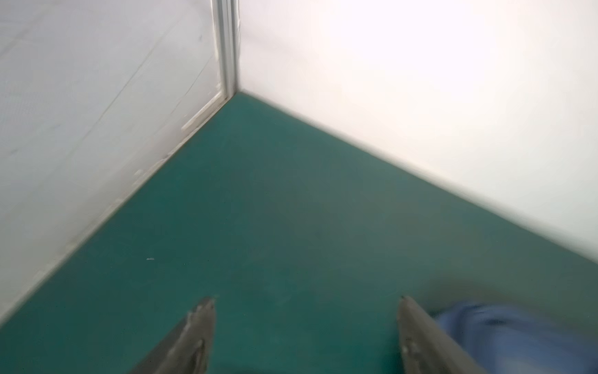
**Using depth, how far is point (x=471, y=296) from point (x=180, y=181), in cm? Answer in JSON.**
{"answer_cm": 44.3}

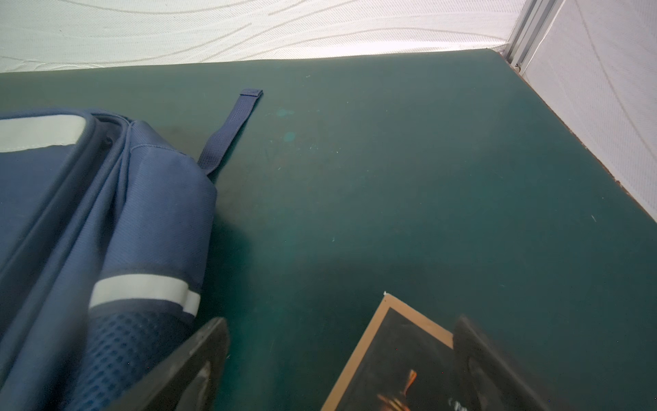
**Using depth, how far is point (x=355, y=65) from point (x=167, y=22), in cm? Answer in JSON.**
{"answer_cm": 28.2}

